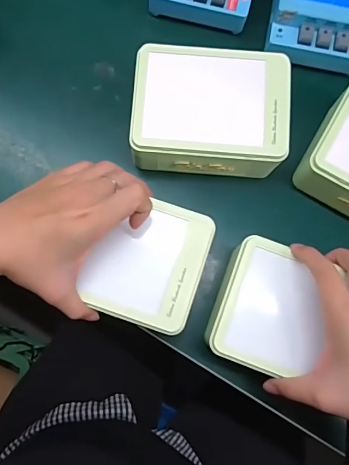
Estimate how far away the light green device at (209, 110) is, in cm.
37.0
